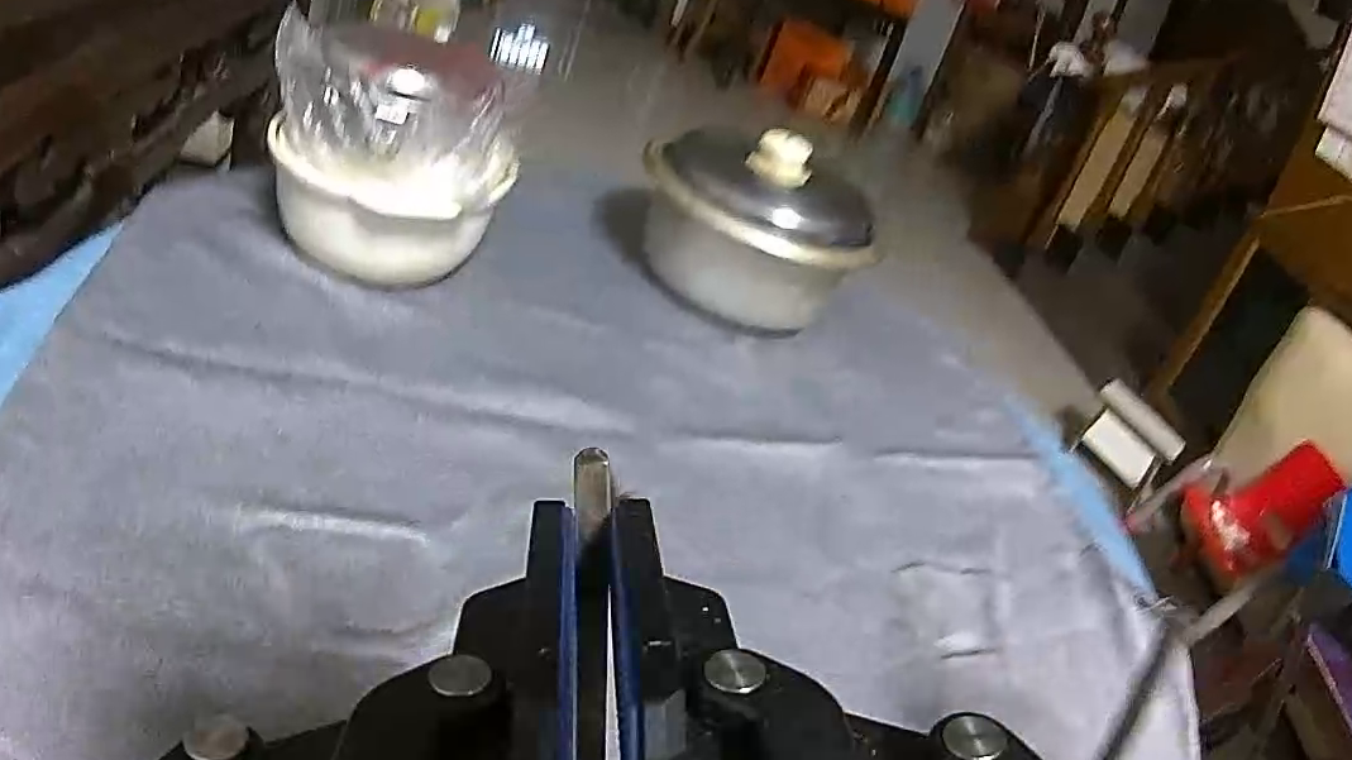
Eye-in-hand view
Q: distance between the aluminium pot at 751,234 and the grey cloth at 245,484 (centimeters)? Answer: 39.5
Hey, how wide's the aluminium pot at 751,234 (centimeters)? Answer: 19.6
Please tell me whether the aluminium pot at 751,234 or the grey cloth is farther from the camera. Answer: aluminium pot
